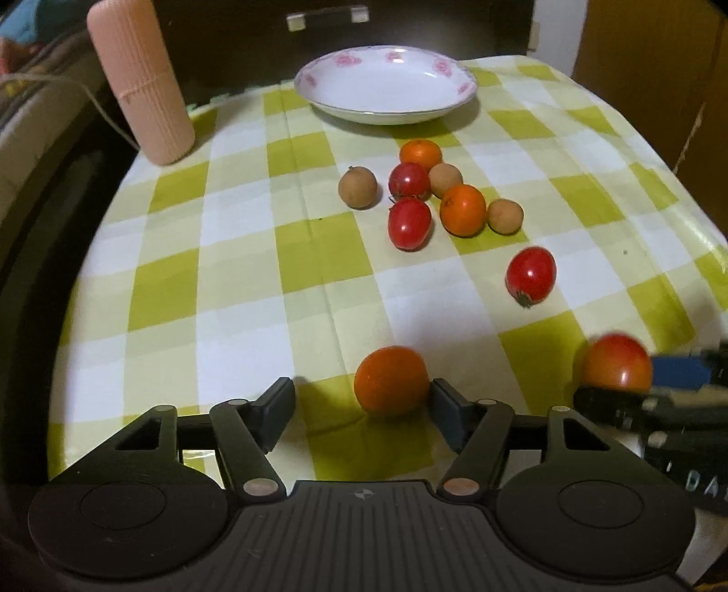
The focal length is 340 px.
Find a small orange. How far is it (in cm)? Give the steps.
Position in the image: (391, 380)
Opposite edges: (355, 395), (426, 369)
Size in the image = sqrt((426 - 355)^2 + (395 - 369)^2) = 76 px
Real size ≈ 3.4 cm
Depth = focal length * real size / size in the image = 340 * 3.4 / 76 = 15.2 cm
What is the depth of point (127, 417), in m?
0.159
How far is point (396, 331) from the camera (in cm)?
18.6
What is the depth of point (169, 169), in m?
0.279
